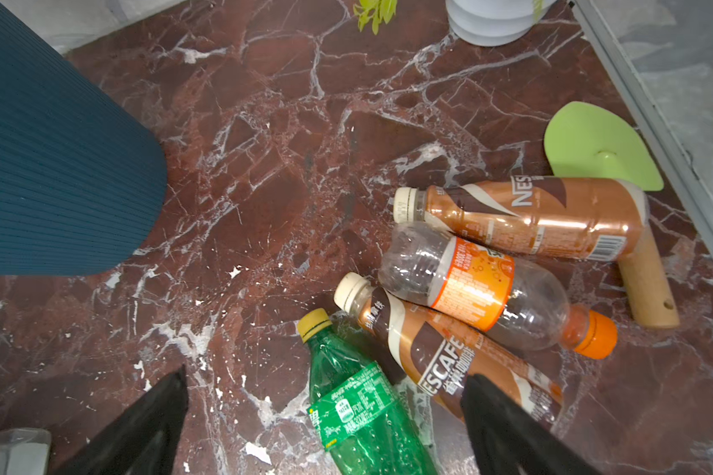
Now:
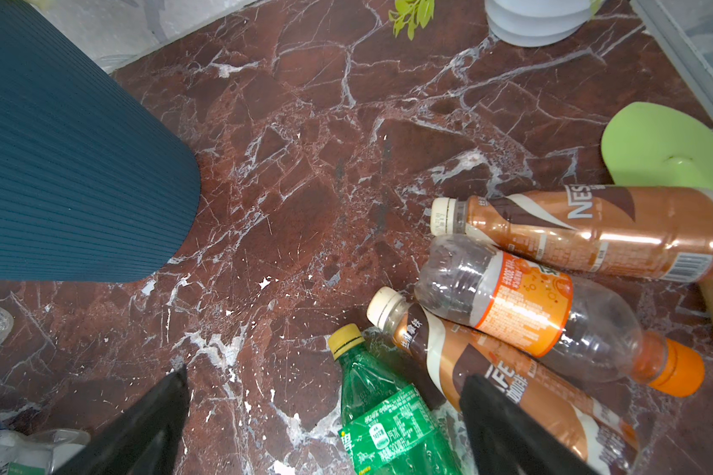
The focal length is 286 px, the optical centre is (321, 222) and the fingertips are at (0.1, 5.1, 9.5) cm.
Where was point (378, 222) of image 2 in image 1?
[345, 210]
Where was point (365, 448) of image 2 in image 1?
[331, 422]
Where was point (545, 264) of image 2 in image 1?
[494, 248]
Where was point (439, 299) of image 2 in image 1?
[400, 282]
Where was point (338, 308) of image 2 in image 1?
[307, 294]
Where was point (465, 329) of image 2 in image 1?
[423, 308]
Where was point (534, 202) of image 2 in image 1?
[484, 191]
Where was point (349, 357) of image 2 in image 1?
[317, 340]
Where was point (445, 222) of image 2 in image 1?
[406, 210]
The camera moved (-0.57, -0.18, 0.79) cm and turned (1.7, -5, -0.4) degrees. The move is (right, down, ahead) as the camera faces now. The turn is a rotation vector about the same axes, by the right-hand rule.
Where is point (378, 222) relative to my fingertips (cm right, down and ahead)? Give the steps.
Same point in image 1: (345, 210)
Lens distortion: small
Without the rotation = (345, 210) rotated by (-1.7, 5, 0.4) degrees = (370, 219)
Disparity in x = 370 - 378 = -8 px, too small to triangulate
Estimated depth: about 28.7 cm
Right of the camera = (x - centre x) * depth / focal length = (378 - 321) * 28.7 / 286 = 5.7 cm
Down from the camera = (y - centre y) * depth / focal length = (222 - 222) * 28.7 / 286 = 0.0 cm
From the fingertips = (right, down, depth) - fingertips = (5.7, 0.0, 28.7) - (0.1, 5.1, 9.5) = (5.6, -5.1, 19.2) cm
Would the fingertips close on that exact spot? no
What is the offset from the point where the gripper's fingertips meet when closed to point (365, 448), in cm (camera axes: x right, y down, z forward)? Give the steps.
Same point in image 1: (331, 422)
Lens distortion: small, but non-square pixels can throw off triangulation
Estimated depth: about 20.8 cm
Right of the camera: about 3.2 cm
Down from the camera: about 15.3 cm
From the fingertips = (right, down, depth) - fingertips = (3.2, 15.3, 20.8) - (0.1, 5.1, 9.5) = (3.1, 10.2, 11.3) cm
Would the fingertips close on that exact spot? no
